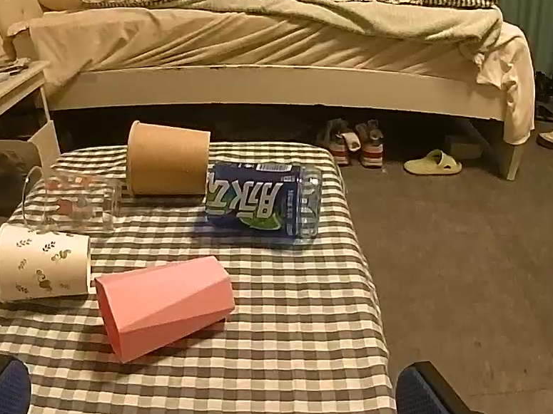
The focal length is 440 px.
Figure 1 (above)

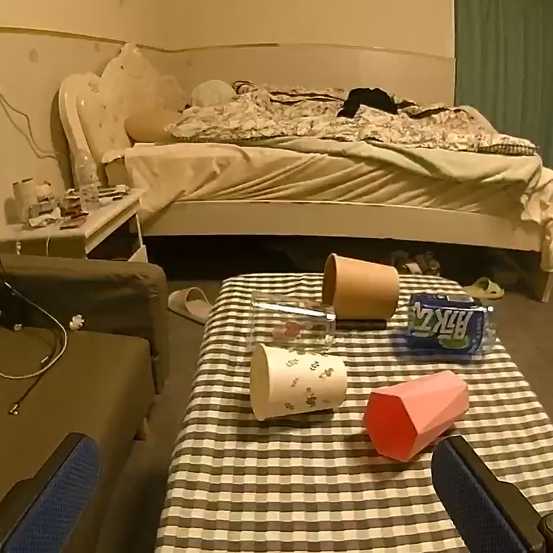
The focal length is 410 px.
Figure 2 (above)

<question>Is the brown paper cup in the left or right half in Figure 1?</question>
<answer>Left.</answer>
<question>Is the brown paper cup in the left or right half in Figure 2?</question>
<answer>Right.</answer>
